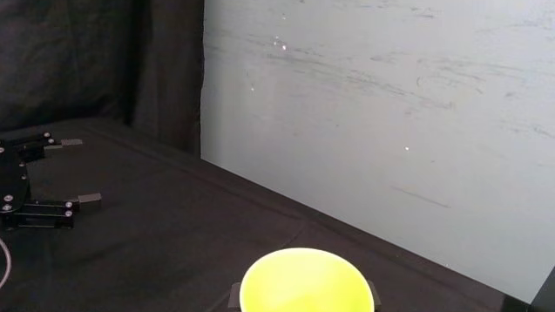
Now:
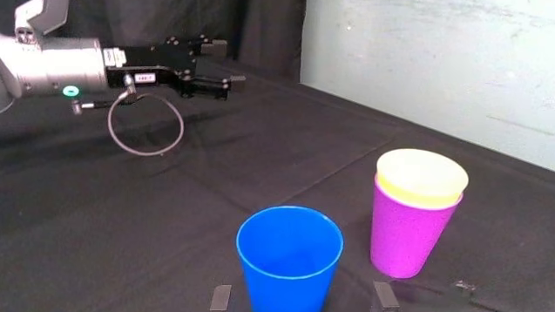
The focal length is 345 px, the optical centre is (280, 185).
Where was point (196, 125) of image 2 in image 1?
[52, 234]
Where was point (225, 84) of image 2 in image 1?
[68, 211]
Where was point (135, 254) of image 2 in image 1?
out of view
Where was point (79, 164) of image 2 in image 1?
out of view
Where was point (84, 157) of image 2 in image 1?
out of view
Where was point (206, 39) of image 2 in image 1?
[51, 139]
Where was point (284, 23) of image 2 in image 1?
[181, 84]
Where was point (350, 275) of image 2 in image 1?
out of view
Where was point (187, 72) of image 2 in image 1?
[8, 200]
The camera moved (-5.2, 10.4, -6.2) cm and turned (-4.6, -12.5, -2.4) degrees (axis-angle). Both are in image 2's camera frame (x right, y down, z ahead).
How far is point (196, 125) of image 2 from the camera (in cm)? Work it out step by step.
Same point in image 1: (52, 234)
Lens distortion: small
Corrected for the turn = (52, 234) rotated by (4.6, 12.5, 2.4) degrees = (148, 195)
Disparity in y = 195 - 125 = 70 px
Pixels from centre = 195 - 185 = 10 px
Depth = (focal length × move down - pixels from centre × move ahead) / disparity = (345 × 10.4 - 10 × (-6.2)) / 70 = (3588 - (-62)) / 70 = 3650 / 70 = 52.1 cm
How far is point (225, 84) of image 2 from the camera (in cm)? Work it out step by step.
Same point in image 1: (68, 211)
Lens distortion: small
Corrected for the turn = (68, 211) rotated by (4.6, 12.5, 2.4) degrees = (161, 175)
Disparity in y = 175 - 84 = 91 px
Pixels from centre = 175 - 185 = -10 px
Depth = (focal length × move down - pixels from centre × move ahead) / disparity = (345 × 10.4 - (-10) × (-6.2)) / 91 = (3588 - 62) / 91 = 3526 / 91 = 38.7 cm
